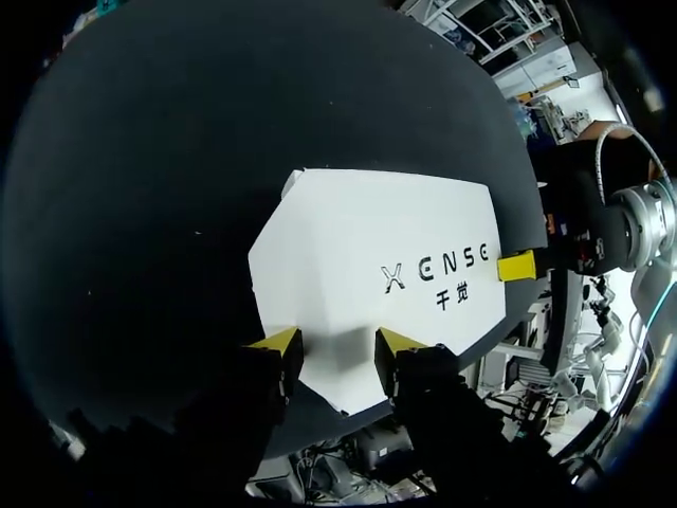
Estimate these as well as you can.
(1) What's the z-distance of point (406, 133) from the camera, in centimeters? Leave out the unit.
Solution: 19.9
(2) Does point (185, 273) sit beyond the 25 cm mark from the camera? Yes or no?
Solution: no
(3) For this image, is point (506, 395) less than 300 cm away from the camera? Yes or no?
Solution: yes
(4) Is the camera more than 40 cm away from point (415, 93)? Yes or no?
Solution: no
